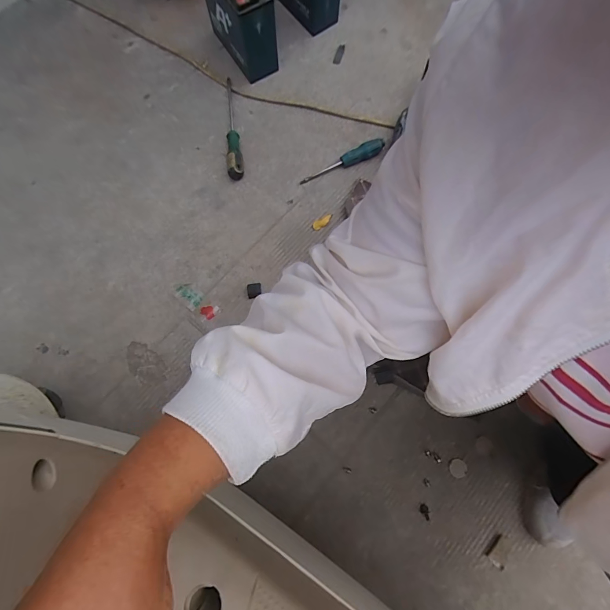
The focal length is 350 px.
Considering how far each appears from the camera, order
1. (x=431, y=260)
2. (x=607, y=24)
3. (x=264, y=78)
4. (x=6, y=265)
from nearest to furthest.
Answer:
1. (x=607, y=24)
2. (x=431, y=260)
3. (x=6, y=265)
4. (x=264, y=78)

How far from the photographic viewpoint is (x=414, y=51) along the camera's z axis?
85.6cm

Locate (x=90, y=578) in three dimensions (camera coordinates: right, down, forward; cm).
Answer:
(-8.8, 11.1, 14.3)

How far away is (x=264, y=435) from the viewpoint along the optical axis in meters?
0.215

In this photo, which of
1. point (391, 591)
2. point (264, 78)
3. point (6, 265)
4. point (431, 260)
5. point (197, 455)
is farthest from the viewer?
point (264, 78)

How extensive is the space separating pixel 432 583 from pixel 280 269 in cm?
60.3

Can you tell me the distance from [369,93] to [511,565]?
976 millimetres

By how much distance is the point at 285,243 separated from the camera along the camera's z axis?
721mm

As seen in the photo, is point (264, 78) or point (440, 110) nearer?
point (440, 110)

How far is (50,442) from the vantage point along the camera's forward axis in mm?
277

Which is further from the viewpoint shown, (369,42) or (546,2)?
(369,42)

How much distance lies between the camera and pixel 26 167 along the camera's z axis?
0.752 metres

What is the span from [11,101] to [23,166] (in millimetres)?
180

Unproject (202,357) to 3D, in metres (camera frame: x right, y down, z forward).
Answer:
(-0.066, 0.033, 0.224)

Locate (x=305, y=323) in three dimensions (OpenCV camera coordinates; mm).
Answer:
(0, 13, 246)

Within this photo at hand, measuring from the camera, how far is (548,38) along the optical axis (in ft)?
0.466

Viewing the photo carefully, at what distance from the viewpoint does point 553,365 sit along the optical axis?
0.737 feet

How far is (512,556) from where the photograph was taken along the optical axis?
1.917 ft

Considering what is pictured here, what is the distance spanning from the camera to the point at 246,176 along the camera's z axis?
756 millimetres

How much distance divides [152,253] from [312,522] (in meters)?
0.584

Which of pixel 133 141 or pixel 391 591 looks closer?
pixel 391 591

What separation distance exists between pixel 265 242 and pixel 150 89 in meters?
0.467

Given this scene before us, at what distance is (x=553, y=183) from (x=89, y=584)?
257 mm
